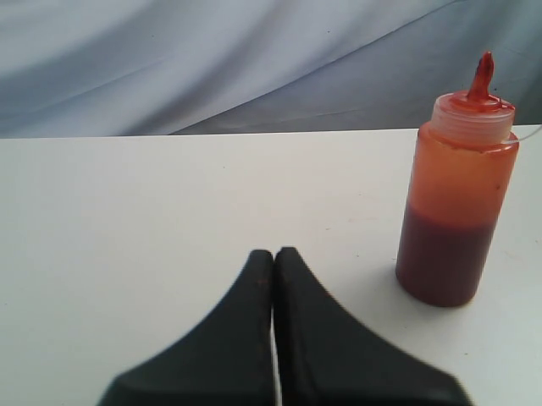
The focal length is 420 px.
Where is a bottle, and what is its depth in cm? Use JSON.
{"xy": [467, 147], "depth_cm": 29.3}
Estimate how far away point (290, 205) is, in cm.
50.8
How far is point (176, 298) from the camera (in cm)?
38.1
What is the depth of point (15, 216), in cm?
50.8
